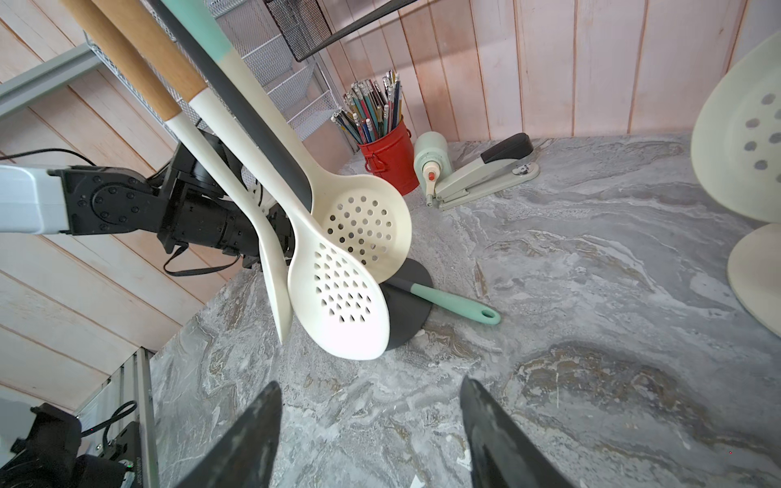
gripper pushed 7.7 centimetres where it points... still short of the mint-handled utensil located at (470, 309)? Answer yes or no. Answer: Yes
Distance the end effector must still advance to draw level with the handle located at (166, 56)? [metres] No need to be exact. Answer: 0.13 metres in the pointing direction.
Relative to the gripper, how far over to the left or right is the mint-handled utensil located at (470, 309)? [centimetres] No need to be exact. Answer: Probably 10 centimetres right.
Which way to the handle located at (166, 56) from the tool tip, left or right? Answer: Going by the photo, left.
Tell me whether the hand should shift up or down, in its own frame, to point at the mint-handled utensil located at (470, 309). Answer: You'd move down.
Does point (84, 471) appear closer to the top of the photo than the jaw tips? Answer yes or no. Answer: No.
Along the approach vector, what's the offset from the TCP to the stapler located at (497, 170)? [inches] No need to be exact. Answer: The stapler located at (497, 170) is 14 inches ahead.
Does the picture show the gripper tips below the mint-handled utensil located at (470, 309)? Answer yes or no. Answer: Yes.
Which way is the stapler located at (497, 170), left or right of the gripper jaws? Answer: Right, as far as I can tell.
